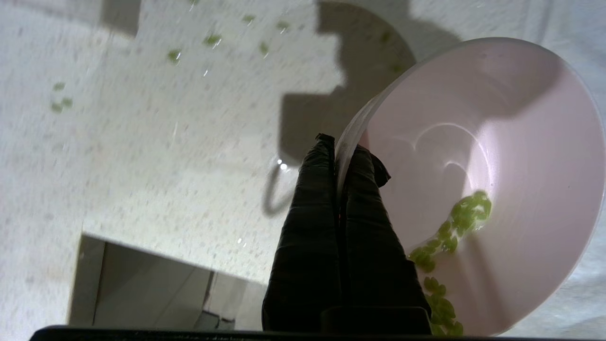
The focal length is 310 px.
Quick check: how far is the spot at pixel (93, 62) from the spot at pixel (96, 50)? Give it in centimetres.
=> ~0.8 centimetres
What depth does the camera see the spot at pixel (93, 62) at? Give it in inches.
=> ~7.8 inches
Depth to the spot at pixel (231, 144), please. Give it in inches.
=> ~8.6 inches
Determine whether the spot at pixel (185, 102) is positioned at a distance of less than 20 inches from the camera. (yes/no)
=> yes
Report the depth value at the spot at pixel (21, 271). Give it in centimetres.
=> ~23.0 centimetres
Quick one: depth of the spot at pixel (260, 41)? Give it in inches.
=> ~8.2 inches
